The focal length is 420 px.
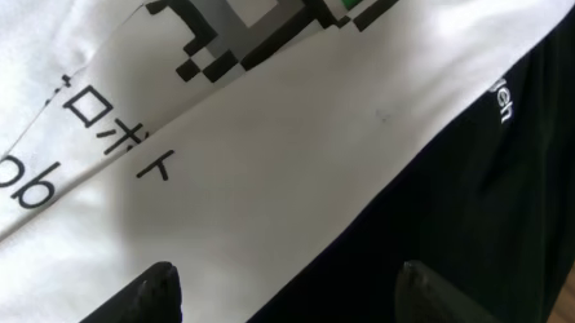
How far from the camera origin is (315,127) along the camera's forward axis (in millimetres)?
154

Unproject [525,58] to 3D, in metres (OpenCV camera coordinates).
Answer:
(0.104, -0.045, 0.178)

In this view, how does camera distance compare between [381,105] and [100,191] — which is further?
[381,105]

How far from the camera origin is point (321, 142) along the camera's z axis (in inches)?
6.12

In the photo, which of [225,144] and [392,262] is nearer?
[225,144]

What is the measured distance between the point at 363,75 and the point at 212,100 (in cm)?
5.8

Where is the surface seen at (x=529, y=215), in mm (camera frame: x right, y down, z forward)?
(107, 24, 185)

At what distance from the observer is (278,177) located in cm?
15.2

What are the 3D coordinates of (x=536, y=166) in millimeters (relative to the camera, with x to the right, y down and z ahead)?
(111, 2, 184)

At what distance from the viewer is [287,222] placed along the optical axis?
15.4 cm

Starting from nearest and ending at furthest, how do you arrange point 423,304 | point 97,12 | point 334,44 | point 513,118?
point 423,304 → point 97,12 → point 334,44 → point 513,118

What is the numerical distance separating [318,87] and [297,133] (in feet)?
0.061

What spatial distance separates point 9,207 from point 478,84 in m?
0.174

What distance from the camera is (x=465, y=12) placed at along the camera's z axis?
16.9cm

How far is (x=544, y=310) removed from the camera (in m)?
0.198

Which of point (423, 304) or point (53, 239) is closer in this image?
point (423, 304)

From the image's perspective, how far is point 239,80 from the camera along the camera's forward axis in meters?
0.145

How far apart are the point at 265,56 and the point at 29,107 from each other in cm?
7.8

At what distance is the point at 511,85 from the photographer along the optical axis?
0.578 feet

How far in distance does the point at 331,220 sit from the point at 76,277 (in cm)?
8.7

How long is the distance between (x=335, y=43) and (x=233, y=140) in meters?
0.052

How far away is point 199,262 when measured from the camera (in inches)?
5.74

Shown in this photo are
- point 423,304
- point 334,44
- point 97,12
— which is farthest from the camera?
point 334,44
